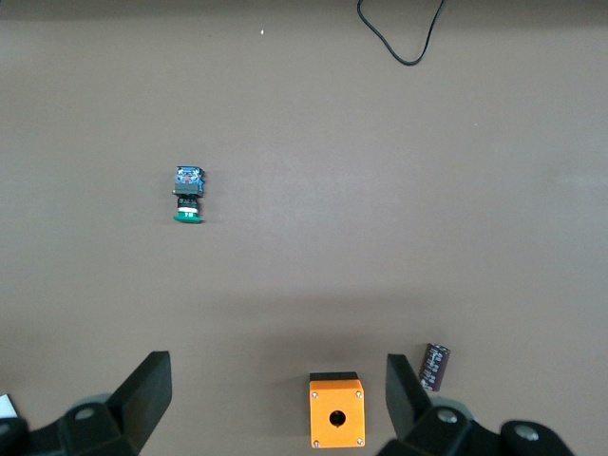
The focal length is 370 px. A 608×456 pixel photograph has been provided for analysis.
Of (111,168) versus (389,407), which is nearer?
(389,407)

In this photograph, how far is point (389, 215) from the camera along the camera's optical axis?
0.55 m

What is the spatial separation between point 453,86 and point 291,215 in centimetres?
31.4

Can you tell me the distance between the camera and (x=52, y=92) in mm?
551

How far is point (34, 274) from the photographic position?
54.8 cm

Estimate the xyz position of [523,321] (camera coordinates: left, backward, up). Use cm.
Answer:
(-32.9, -55.2, -14.0)

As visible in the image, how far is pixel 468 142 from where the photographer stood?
554 millimetres

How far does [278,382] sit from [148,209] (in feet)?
1.07

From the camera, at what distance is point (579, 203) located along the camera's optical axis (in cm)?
55.4

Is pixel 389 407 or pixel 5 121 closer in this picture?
pixel 389 407

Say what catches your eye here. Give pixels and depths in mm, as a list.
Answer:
- orange box [336,410]: 494 mm
- black cylinder [434,367]: 526 mm
- green-capped button [188,196]: 529 mm

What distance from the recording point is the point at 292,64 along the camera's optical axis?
553 mm

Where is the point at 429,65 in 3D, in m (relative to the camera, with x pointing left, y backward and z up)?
(-0.187, -0.555, 0.250)

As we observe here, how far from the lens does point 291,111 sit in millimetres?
553

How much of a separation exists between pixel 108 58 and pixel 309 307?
483 millimetres

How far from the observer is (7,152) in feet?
1.80

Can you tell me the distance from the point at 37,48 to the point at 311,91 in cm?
41.9
